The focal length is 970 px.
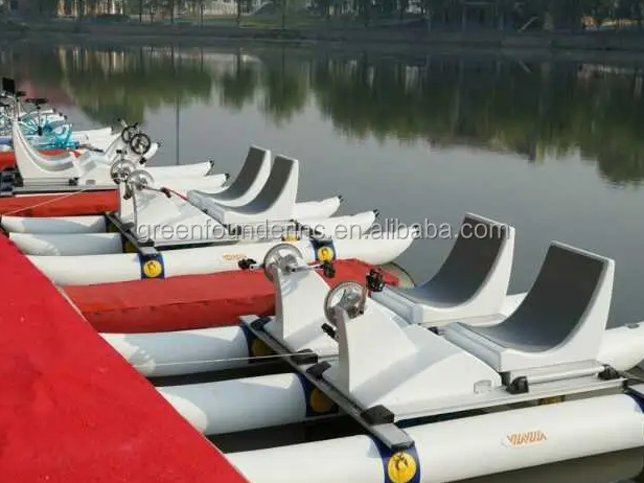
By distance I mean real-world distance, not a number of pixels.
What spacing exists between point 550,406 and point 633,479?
2.29ft

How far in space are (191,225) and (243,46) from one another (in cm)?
5074

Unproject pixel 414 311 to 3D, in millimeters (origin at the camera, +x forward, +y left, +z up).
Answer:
(6532, -624, -468)

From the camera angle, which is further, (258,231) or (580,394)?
(258,231)

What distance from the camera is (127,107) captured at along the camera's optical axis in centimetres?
2640

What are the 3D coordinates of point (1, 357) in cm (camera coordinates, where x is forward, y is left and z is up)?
(527, 174, -63)

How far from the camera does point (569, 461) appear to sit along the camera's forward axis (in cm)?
580

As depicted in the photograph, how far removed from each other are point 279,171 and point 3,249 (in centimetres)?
316

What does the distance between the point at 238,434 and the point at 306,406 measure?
51 centimetres

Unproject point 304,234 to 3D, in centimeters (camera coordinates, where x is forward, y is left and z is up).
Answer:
(943, 17, 7)

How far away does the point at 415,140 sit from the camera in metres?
20.6

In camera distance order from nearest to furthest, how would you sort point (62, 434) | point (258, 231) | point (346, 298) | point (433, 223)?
point (62, 434)
point (346, 298)
point (258, 231)
point (433, 223)

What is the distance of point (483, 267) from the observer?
267 inches

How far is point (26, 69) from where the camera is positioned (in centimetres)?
3974

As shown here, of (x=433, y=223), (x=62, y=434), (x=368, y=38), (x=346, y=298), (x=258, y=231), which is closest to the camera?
(x=62, y=434)

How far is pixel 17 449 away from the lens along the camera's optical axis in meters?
4.23

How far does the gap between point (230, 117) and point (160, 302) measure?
698 inches

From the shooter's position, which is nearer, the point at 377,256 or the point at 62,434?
the point at 62,434

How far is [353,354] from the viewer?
539cm

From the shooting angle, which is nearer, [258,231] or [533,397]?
[533,397]

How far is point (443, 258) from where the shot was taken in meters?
10.8

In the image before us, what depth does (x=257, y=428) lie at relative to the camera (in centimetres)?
582

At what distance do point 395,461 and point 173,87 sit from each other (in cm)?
2835
